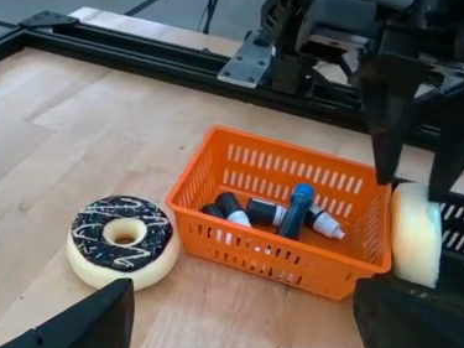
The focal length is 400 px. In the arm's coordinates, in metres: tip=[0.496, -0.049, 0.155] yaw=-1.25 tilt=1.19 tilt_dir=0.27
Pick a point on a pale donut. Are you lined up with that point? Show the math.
Pale donut: at (416, 234)
Where the gripper would land if lowered vertically: below the picture
Offset right in the picture ≈ 0.134 m
Offset up in the picture ≈ 0.116 m
Picture right, in the arm's axes = (cos(yaw), sin(yaw)) = (cos(-1.25), sin(-1.25)) = (0.315, -0.949)
Picture up, in the arm's axes = (-sin(yaw), cos(yaw)) = (0.949, 0.315)
Move = offset right × picture right + offset up × picture up = 0.134 × (0.315, -0.949) + 0.116 × (0.949, 0.315) = (0.152, -0.091) m
Goal = tip + move = (0.496, -0.049) + (0.152, -0.091) = (0.648, -0.140) m
Length of the move = √(0.152² + (-0.091)²) = 0.177 m
Lined up (within 0.02 m)? 0.177 ≥ 0.02, so no
